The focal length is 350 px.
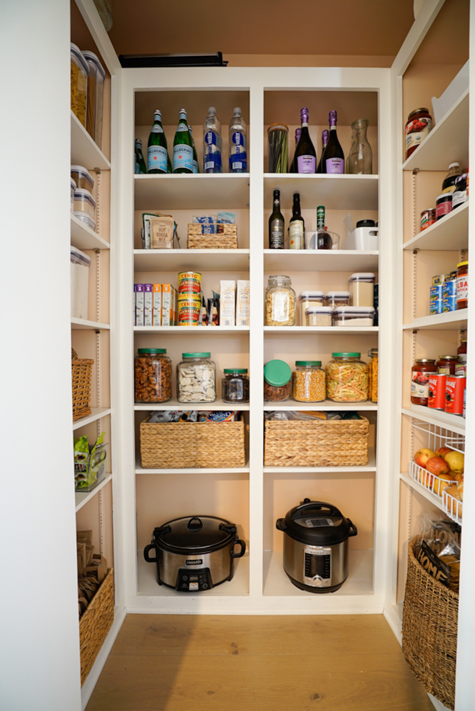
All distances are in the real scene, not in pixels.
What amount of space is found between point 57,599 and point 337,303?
56.2 inches

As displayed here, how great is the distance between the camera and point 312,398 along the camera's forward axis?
1.59m

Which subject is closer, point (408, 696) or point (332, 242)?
point (408, 696)

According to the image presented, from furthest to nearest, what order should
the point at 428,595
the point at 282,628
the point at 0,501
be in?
the point at 282,628 > the point at 428,595 > the point at 0,501

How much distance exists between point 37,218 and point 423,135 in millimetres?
1392

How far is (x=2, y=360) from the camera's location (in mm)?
672

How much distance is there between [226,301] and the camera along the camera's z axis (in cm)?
156

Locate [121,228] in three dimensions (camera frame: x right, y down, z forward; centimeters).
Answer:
(-49, -54, 148)

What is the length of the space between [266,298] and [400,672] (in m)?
1.52

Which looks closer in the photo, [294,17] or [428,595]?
[428,595]

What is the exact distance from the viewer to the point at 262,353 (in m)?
1.50

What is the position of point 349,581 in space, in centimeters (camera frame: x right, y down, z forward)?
(53, 106, 164)

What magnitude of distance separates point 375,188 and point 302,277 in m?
0.51

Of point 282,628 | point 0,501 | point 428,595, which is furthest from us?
point 282,628

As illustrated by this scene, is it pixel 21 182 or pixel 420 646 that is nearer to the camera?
pixel 21 182

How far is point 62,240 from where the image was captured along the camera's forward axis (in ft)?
2.63

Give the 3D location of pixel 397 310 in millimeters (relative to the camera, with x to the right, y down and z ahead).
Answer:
(673, -188, 1466)

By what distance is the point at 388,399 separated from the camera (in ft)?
4.97

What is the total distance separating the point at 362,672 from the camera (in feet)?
4.11

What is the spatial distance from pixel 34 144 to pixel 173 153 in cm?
99

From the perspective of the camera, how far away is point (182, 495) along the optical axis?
1.88m

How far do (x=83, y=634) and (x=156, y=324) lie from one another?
1.13m

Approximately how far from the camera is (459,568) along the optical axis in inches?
42.3
